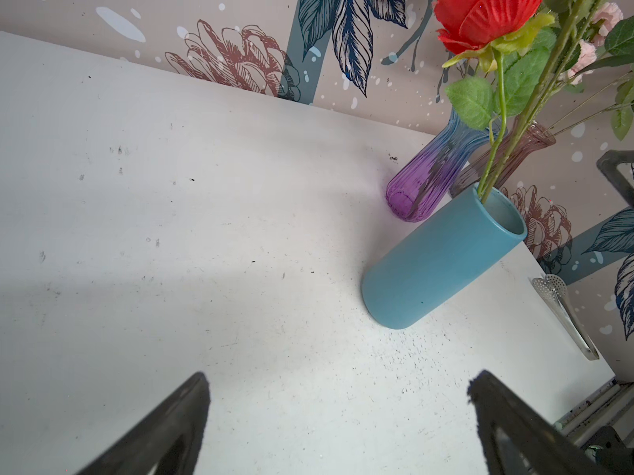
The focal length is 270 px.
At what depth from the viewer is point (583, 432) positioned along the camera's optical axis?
412 millimetres

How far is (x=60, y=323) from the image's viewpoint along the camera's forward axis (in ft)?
0.907

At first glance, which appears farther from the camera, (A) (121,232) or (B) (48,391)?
(A) (121,232)

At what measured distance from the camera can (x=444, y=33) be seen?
0.218m

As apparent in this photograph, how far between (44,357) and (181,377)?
11.1 cm

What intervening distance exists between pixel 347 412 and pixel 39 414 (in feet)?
0.910

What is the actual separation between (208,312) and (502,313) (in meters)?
0.521

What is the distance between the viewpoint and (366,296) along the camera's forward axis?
39.1 centimetres

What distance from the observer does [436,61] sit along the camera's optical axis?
2.152ft

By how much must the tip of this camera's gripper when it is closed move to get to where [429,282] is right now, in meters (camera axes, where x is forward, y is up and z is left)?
(0.210, 0.000, -0.125)

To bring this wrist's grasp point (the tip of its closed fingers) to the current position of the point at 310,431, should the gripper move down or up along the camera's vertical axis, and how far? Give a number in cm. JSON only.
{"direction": "down", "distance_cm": 14.6}

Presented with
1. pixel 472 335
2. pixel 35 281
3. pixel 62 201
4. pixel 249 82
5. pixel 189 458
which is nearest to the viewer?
pixel 189 458

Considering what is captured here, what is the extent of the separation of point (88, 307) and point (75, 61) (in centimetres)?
40.2

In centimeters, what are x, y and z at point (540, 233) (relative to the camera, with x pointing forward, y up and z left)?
(69.0, 0.9, -62.2)

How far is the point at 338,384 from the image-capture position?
32.9 centimetres

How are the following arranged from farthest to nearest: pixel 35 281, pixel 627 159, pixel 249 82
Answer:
pixel 249 82
pixel 35 281
pixel 627 159

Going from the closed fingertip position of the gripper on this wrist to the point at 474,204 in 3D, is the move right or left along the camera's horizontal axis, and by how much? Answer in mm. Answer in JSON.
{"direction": "right", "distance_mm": 146}

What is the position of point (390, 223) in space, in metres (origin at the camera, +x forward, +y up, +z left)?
(0.520, 0.026, -0.148)

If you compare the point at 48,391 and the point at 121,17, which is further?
the point at 121,17

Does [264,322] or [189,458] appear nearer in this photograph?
[189,458]

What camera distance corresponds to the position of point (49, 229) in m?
0.315

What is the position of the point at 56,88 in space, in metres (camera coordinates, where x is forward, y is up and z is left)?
(0.417, 0.202, 0.375)

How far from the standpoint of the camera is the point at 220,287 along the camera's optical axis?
34.2cm

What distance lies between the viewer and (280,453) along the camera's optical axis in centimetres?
27.5

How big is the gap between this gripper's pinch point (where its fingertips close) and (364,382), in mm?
279

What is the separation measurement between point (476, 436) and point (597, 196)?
0.605 m

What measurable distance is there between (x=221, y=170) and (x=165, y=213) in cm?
11.2
